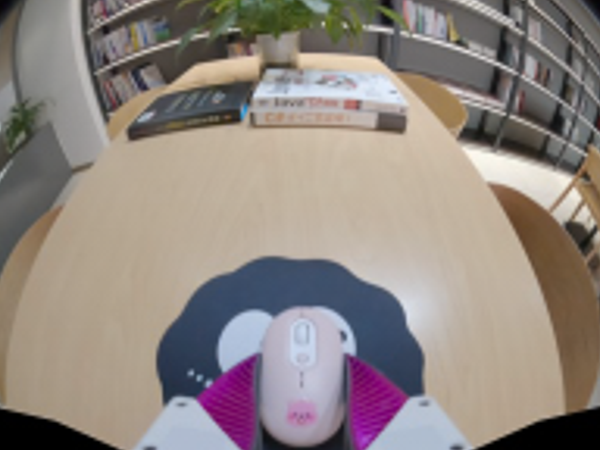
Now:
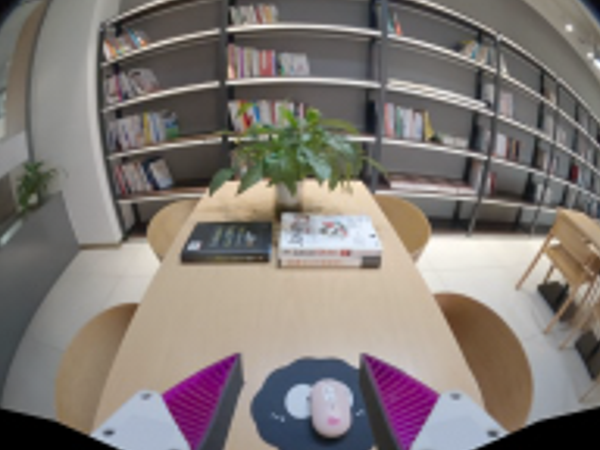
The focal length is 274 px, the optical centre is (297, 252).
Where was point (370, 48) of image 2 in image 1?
out of view
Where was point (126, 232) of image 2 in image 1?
hidden
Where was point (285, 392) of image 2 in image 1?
[223, 327]
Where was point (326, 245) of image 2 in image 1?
[323, 94]
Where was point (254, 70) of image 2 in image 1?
out of view
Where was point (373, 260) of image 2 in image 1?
[395, 121]
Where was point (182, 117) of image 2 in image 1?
[173, 19]
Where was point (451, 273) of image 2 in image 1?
hidden
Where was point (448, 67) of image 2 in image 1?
out of view
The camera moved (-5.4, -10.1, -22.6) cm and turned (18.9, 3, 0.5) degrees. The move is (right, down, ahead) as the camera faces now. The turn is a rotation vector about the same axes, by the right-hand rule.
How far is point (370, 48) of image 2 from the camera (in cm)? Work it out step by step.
In image 1: out of view, so can't triangulate
Depth ≈ 165.4 cm
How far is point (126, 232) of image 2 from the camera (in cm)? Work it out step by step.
In image 1: hidden, so can't triangulate
Depth ≈ 230.2 cm
